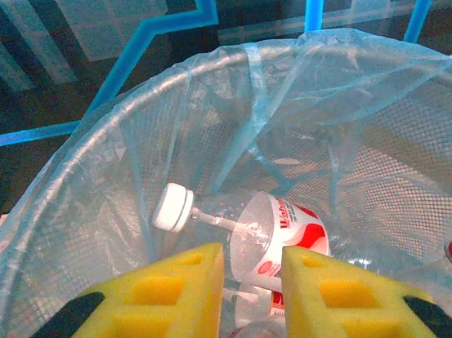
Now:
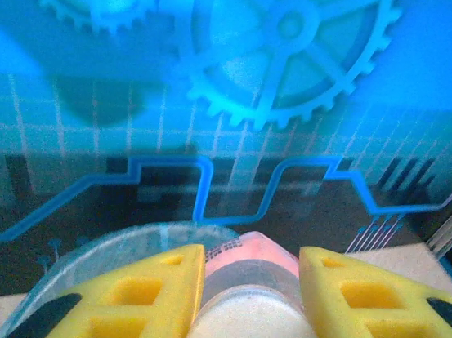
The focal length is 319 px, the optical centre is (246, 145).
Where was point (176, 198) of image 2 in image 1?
hidden
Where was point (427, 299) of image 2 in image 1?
on the gripper
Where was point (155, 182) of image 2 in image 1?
[240, 19]
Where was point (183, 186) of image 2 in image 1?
[282, 22]
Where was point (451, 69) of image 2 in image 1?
out of view
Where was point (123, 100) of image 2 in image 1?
out of view
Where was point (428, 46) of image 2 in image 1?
out of view
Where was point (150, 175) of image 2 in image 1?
[231, 7]
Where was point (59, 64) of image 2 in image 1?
out of view
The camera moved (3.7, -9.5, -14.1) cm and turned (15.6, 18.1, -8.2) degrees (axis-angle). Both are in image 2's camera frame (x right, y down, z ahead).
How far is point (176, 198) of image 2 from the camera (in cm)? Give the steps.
Same point in image 1: hidden, so can't triangulate
Depth by eye ≈ 48.4 cm
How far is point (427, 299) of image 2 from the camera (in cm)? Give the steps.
Same point in image 1: it moves with the camera, so can't triangulate
Depth by eye ≈ 6.1 cm
